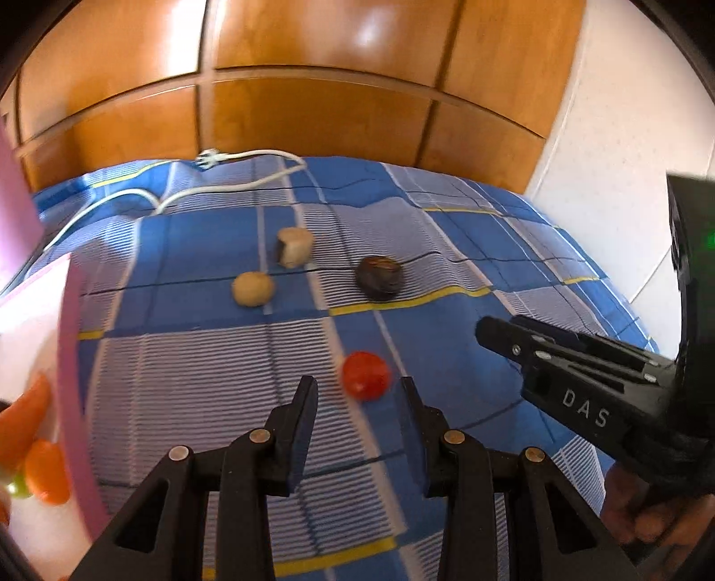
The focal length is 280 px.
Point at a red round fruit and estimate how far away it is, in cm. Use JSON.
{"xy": [365, 374], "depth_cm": 14.8}
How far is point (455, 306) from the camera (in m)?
0.224
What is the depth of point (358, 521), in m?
0.107
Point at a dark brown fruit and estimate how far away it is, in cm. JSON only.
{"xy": [379, 277], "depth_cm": 20.8}
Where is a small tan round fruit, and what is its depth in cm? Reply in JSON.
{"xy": [253, 288], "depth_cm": 18.1}
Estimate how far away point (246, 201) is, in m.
0.283
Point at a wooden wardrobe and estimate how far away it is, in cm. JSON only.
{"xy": [313, 90], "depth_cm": 31.5}
